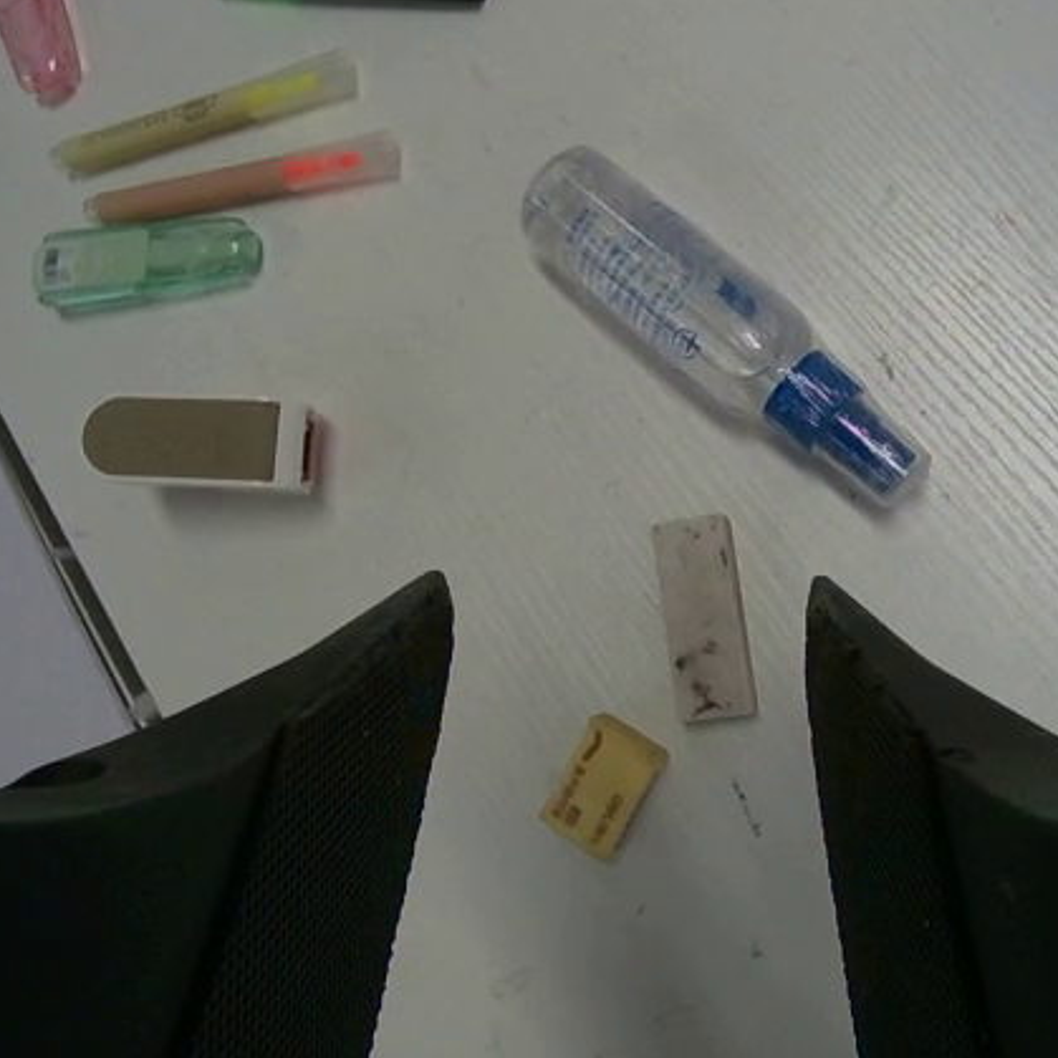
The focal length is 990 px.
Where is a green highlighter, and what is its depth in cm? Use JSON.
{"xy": [92, 271], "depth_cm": 33.2}
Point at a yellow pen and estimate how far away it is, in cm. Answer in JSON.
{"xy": [321, 82], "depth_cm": 32.6}
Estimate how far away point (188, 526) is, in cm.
32.5
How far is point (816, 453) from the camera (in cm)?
25.6
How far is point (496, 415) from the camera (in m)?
0.300
